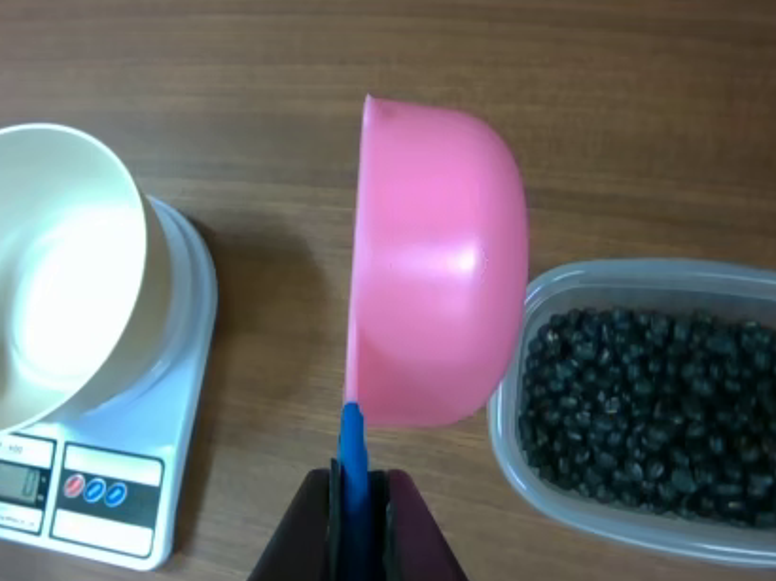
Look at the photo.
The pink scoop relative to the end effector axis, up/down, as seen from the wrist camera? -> Up 1.4 in
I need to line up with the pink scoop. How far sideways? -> Right 0.5 in
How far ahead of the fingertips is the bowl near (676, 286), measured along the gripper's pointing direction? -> 6.9 in
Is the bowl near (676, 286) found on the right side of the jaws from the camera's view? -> Yes
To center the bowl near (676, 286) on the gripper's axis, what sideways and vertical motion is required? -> Right 5.5 in; down 1.9 in
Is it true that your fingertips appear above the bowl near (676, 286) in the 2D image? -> No
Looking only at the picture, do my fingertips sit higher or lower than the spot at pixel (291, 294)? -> Lower
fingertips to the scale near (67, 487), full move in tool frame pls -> Left 6.8 in; down 7.5 in; forward 7.9 in
